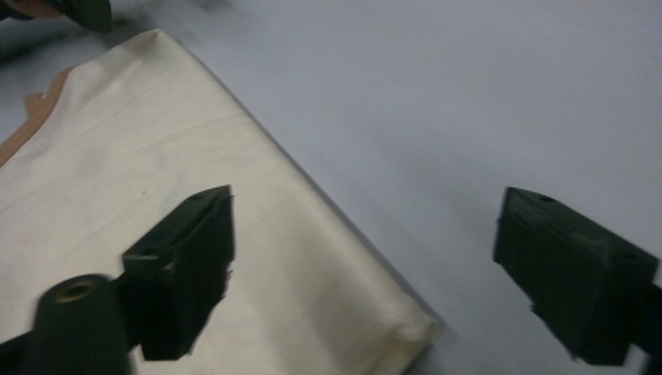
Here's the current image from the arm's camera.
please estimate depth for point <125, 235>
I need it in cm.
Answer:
Approx. 17.2 cm.
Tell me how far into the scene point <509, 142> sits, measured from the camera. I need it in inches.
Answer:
Approx. 6.3 in.
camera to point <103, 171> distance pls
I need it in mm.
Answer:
Approx. 200 mm.
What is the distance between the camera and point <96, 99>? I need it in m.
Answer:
Approx. 0.240 m.
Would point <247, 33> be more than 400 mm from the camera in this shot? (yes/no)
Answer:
No.
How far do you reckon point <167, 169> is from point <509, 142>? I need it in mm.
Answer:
Approx. 179 mm.
